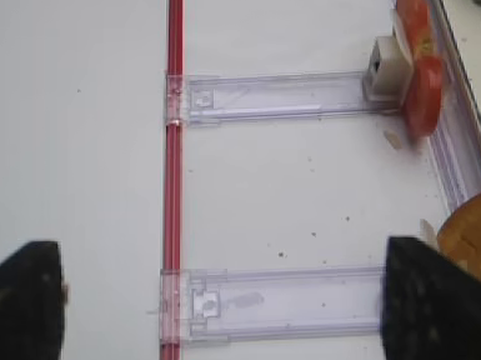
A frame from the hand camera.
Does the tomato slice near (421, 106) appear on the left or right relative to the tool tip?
right
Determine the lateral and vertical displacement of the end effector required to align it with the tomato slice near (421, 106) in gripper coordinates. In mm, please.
116 right / 39 down
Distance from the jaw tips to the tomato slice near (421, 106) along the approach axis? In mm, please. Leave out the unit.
227
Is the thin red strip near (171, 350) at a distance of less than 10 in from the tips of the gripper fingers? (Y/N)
Y.
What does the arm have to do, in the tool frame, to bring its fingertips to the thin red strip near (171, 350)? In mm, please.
24 left / 149 down / 157 forward
